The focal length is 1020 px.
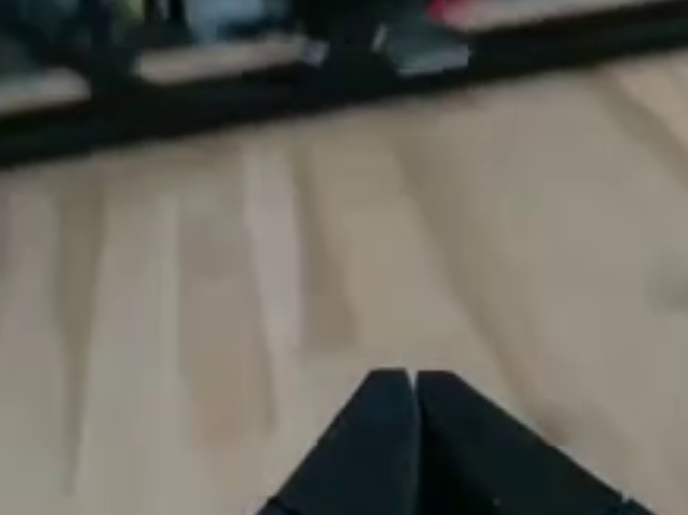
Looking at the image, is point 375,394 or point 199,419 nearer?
point 375,394

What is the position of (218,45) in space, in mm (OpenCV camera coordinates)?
(-104, -175, 846)

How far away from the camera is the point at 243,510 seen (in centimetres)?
39.3

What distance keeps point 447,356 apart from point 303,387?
66 millimetres

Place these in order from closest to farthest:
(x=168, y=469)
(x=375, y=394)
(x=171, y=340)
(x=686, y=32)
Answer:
(x=375, y=394) < (x=168, y=469) < (x=171, y=340) < (x=686, y=32)

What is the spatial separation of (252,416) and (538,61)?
1.278ft

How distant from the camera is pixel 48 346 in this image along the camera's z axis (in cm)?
50.5

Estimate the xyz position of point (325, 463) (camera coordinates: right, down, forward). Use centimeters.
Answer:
(-0.2, 1.6, 8.2)

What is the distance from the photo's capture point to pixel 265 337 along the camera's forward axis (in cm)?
49.0

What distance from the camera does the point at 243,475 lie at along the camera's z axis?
409 mm

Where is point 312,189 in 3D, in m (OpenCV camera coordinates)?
(-0.019, -0.041, 0.621)

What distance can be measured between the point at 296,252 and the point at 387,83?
0.204 metres

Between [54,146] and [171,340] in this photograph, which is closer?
[171,340]

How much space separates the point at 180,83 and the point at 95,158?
0.087 meters

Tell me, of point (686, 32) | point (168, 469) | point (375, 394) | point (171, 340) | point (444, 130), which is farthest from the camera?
point (686, 32)

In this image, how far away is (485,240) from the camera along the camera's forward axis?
0.543 m

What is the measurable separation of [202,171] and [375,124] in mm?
121

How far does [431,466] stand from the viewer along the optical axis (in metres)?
0.086

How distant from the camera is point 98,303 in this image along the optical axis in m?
0.538

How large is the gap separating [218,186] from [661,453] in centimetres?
33.8

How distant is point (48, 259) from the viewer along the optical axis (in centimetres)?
58.7

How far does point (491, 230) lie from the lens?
0.549m
